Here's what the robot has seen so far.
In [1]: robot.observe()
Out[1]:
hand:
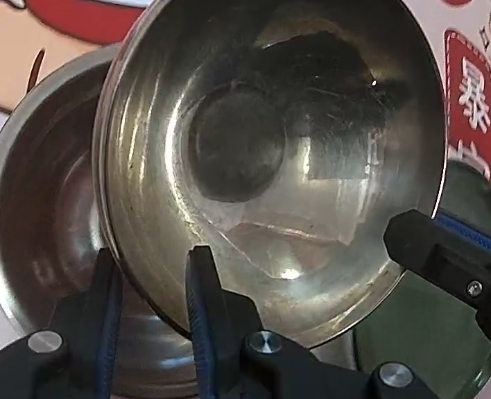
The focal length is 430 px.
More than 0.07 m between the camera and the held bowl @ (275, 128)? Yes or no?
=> Yes
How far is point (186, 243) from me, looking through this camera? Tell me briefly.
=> Depth: 0.137 m.
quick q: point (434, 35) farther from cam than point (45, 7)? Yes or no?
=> Yes
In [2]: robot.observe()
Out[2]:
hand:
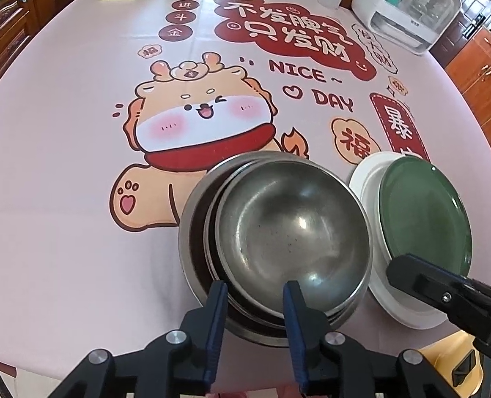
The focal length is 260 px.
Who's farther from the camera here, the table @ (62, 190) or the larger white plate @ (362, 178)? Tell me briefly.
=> The larger white plate is the more distant one.
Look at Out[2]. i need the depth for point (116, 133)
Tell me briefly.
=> That's 0.249 m.
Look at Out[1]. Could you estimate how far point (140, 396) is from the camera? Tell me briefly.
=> Estimated at 0.150 m.
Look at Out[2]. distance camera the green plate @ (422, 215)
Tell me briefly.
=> 0.253 m or so.
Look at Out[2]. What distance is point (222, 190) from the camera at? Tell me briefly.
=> It's roughly 0.168 m from the lens.
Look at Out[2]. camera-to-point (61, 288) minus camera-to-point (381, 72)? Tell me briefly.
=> Roughly -0.271 m.
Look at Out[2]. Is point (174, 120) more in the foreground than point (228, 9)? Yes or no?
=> Yes
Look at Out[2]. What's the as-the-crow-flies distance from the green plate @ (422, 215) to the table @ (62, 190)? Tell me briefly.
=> They're about 0.389 m apart.
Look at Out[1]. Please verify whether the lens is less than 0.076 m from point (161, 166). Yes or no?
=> No
